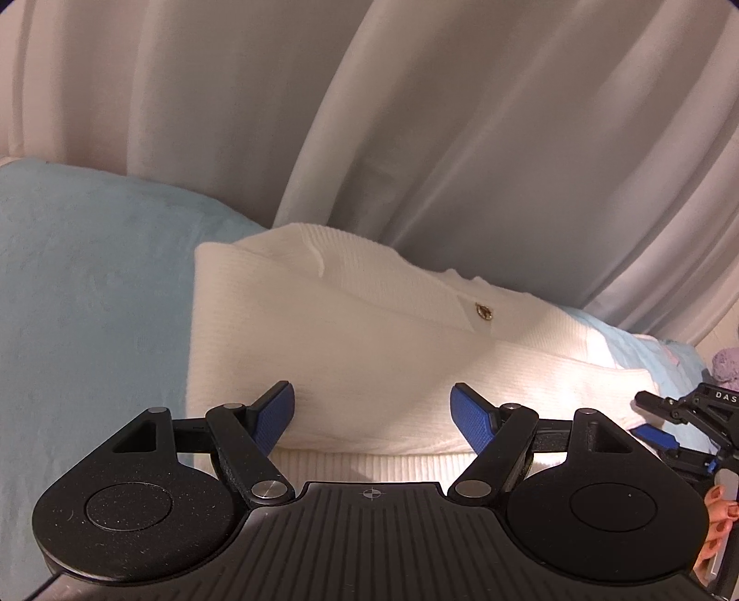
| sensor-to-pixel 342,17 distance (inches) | 8.1 |
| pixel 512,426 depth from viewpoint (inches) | 3.4 |
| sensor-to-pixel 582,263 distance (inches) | 16.8 |
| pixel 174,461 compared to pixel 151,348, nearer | pixel 174,461 |
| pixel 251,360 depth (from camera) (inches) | 6.7 |
